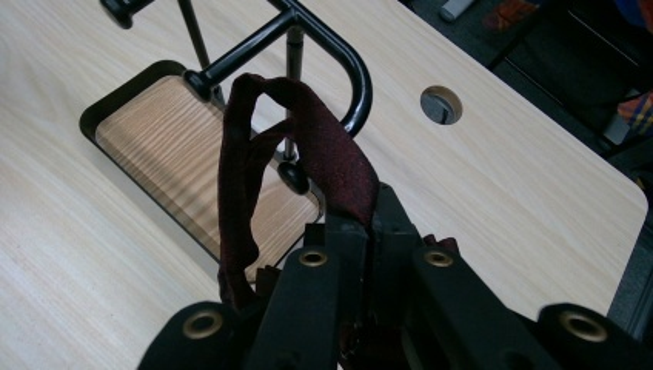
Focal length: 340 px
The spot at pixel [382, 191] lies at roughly 0.106m from the camera.
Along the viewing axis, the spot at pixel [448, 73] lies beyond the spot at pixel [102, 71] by 0.066m.
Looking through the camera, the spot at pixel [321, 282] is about 0.066m away.
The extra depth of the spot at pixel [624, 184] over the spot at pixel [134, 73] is 0.051m.
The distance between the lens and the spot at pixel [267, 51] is 0.352m.
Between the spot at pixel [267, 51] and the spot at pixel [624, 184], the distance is 0.422m.
